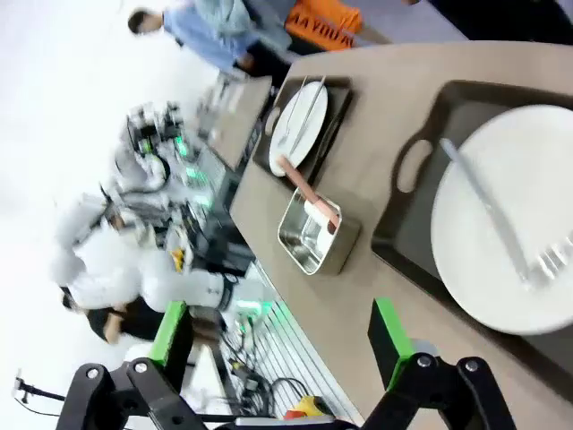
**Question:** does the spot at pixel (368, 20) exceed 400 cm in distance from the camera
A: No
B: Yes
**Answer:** A

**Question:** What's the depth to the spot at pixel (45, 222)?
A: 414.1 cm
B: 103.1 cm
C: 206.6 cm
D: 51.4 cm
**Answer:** A

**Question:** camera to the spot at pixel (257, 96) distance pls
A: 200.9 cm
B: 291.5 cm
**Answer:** A

